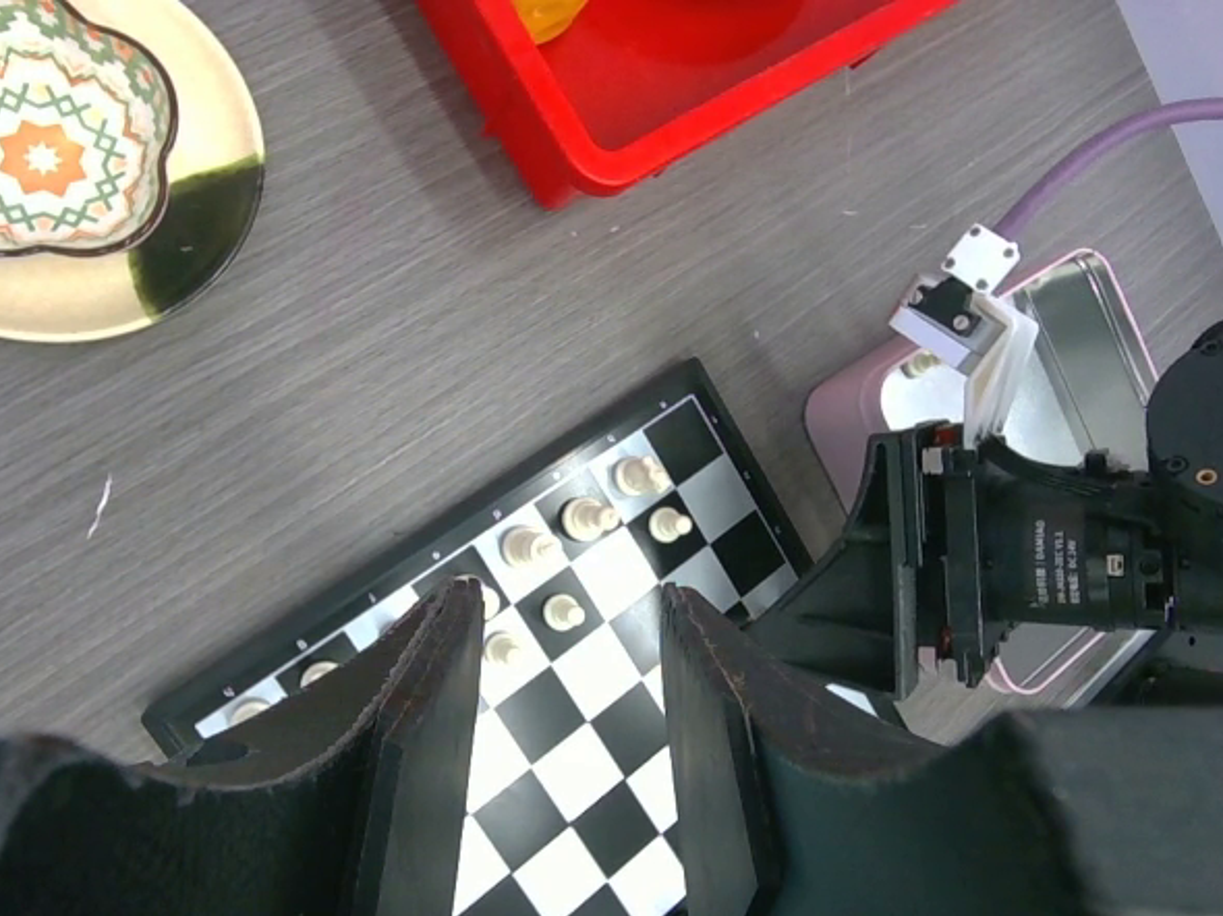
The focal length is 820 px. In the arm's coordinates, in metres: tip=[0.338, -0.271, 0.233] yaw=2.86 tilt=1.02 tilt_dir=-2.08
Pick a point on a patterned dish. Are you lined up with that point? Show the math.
Patterned dish: pixel (46, 154)
Where the gripper would land if lowered vertically: (402, 592)
Error right in the image ≈ -0.138 m
Error up in the image ≈ 0.163 m
Image right, in the arm's axes = (cos(yaw), sin(yaw)) = (cos(2.86), sin(2.86)) = (-0.961, 0.278)
Image up, in the arm's axes = (-sin(yaw), cos(yaw)) = (-0.278, -0.961)
Move = error right * image right + error up * image up = -0.138 * (-0.961, 0.278) + 0.163 * (-0.278, -0.961) = (0.087, -0.195) m
Target = tip + move = (0.338, -0.271) + (0.087, -0.195) = (0.425, -0.466) m
Length of the move = sqrt(0.087^2 + (-0.195)^2) = 0.214 m
Lined up (within 0.02 m)? 0.214 >= 0.02, so no
